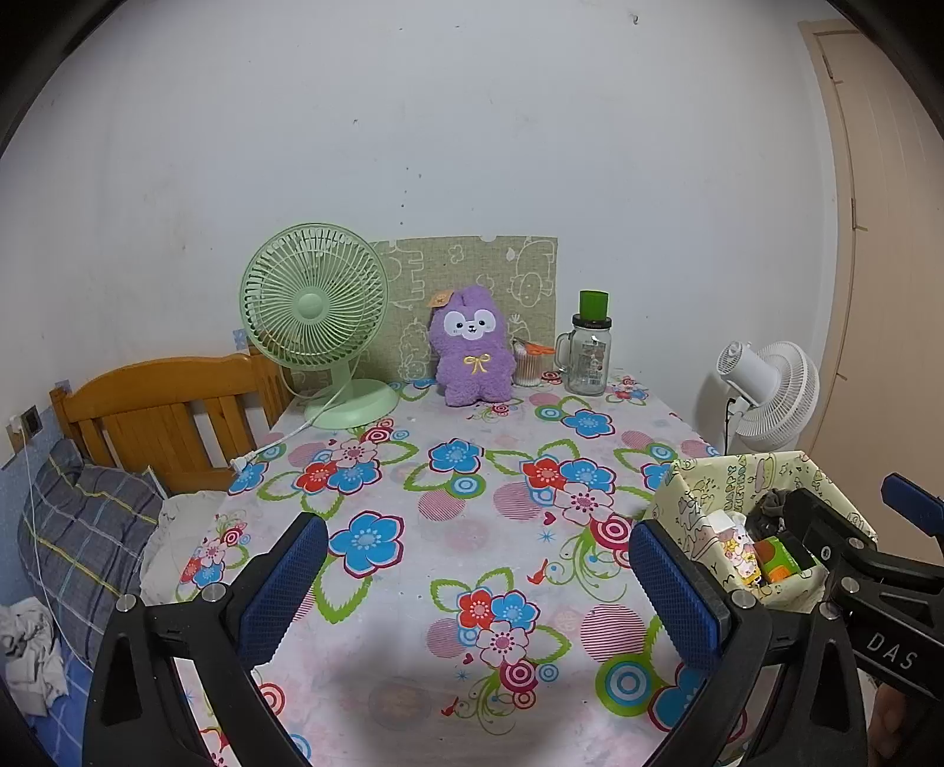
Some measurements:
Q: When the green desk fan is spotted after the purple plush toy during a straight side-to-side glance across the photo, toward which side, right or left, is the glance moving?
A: left
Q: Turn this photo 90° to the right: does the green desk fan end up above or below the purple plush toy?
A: above
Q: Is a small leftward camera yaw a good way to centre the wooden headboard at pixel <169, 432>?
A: yes
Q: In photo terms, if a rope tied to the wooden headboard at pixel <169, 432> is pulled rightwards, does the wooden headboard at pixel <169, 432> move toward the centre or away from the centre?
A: toward the centre
